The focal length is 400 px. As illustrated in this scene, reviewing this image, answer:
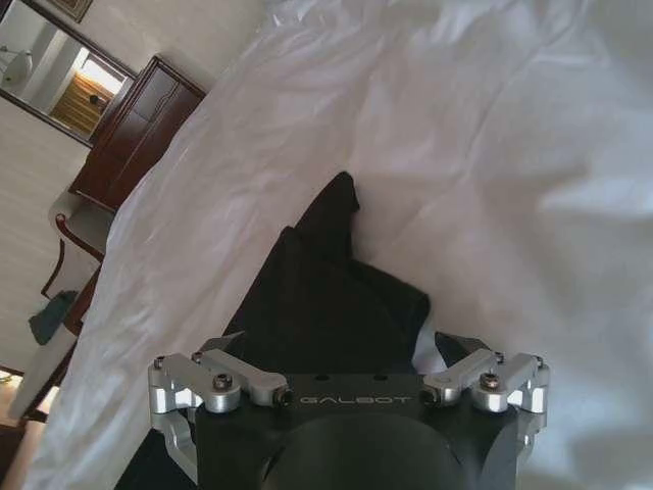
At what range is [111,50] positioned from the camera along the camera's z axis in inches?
116.66

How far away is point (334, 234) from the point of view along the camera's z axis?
31.3 cm

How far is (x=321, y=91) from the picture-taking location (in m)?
0.533

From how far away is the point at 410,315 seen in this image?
0.233 meters

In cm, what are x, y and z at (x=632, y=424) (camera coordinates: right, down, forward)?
(11.2, 6.3, 14.4)

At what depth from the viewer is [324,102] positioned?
20.12 inches

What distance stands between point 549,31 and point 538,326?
18.6 cm

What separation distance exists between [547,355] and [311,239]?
192 millimetres

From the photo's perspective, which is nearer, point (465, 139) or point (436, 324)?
point (436, 324)

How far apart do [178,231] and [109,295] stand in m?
0.319

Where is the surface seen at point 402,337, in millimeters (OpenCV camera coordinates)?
(46, 50, 229)

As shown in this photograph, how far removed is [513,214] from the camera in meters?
0.214

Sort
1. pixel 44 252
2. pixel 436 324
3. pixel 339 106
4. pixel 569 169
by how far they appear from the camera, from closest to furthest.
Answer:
pixel 569 169, pixel 436 324, pixel 339 106, pixel 44 252

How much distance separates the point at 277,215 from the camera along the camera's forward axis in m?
0.458

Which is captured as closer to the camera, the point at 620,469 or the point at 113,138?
the point at 620,469

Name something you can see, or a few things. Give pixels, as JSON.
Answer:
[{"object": "black fabric", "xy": [315, 295]}]

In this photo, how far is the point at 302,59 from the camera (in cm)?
68.1

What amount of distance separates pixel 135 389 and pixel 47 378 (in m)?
3.472
